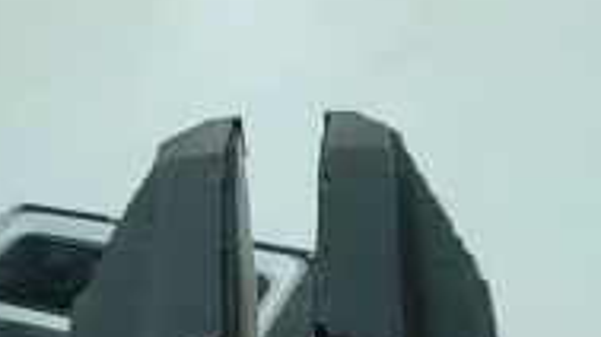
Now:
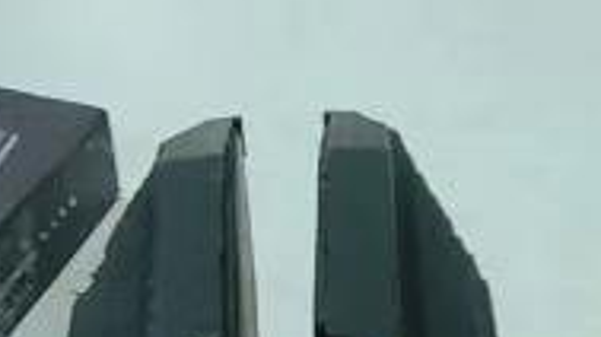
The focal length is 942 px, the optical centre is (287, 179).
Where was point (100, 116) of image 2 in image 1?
hidden
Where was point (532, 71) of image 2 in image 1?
out of view
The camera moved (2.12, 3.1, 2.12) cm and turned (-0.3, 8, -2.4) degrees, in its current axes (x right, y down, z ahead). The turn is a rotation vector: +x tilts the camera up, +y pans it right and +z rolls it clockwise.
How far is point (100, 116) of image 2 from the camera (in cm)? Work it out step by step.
In image 1: hidden, so can't triangulate
Estimated depth ~ 22.5 cm
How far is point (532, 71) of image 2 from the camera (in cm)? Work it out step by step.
In image 1: out of view, so can't triangulate
Estimated depth ~ 27.4 cm
